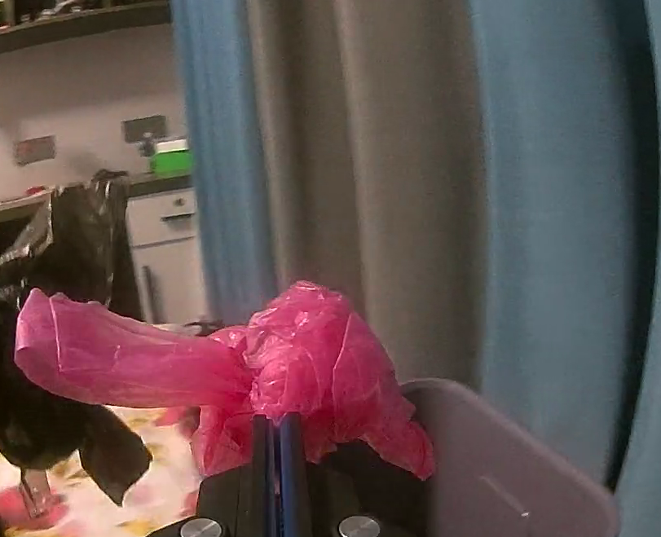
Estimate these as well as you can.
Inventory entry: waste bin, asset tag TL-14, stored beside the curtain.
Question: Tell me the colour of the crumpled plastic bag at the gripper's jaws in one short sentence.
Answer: The bag is bright pink.

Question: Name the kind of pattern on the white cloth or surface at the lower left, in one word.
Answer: Floral

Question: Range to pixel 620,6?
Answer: 21.2 centimetres

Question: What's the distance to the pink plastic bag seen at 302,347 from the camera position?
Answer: 12.3 centimetres

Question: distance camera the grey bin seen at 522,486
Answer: 32.9 centimetres

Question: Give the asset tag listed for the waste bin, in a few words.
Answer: Asset tag TL-14

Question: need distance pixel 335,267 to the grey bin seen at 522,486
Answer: 27.5 centimetres

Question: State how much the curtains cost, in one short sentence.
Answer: I can't tell the price of the curtains from the photo.

